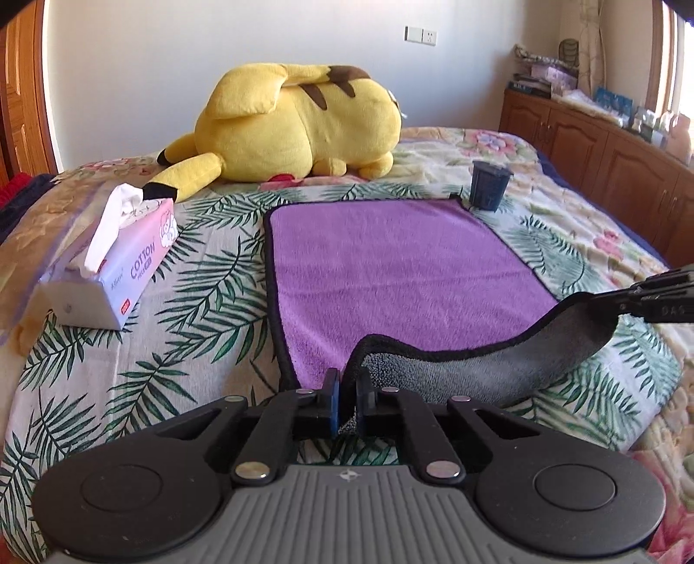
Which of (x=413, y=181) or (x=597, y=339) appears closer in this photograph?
(x=597, y=339)

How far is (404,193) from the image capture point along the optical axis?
470mm

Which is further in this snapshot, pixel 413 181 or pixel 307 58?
pixel 307 58

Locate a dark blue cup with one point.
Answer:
(490, 185)

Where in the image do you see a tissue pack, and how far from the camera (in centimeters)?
(117,265), 21.3 centimeters

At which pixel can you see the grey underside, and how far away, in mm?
(477, 365), 199 mm

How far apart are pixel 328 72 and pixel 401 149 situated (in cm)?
31.6

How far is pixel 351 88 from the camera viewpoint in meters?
0.496

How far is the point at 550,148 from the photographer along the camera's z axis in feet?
4.127

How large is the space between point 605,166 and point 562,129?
311 millimetres

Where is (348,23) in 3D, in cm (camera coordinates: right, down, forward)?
(-1.0, -128.4, 108.5)

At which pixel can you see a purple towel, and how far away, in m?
(391, 269), 0.305 m

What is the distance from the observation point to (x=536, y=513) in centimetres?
4.2

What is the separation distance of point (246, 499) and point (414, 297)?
242 mm

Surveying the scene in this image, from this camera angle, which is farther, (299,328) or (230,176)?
(230,176)

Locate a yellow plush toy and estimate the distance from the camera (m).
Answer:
[299, 126], 0.491 m

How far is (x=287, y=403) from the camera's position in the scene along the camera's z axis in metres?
0.092

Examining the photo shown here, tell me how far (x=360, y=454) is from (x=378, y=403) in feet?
0.292

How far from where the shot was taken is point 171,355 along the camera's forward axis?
0.211 m

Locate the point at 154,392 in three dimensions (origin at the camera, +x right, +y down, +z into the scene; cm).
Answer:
(-13.1, 6.1, 18.0)

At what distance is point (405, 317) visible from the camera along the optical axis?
0.843 ft

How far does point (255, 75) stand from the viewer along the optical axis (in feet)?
1.379
